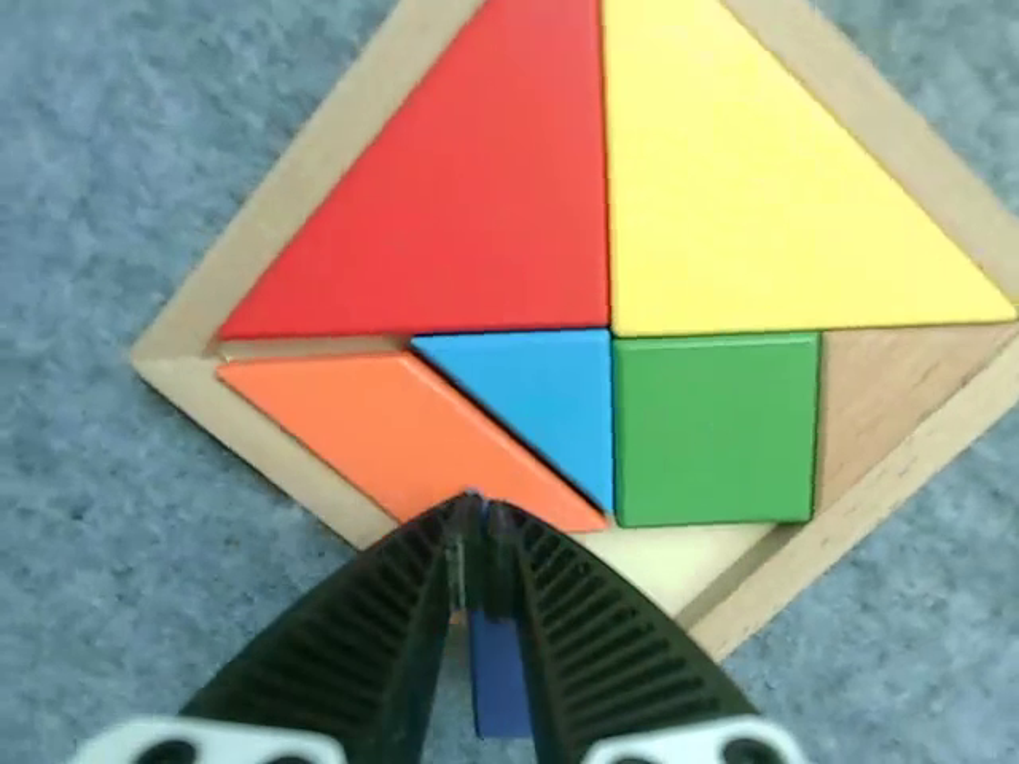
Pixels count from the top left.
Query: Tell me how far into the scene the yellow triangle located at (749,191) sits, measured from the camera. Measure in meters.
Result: 0.116 meters, roughly.
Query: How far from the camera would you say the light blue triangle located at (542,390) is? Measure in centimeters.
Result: 12.5 centimeters.
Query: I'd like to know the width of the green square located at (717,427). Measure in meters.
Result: 0.035 meters wide.
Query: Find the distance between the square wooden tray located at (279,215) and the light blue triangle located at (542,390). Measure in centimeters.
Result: roughly 5.3 centimeters
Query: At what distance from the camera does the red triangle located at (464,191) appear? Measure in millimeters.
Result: Approximately 117 millimeters.
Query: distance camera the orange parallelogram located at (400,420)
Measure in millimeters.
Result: Roughly 128 millimeters from the viewpoint.
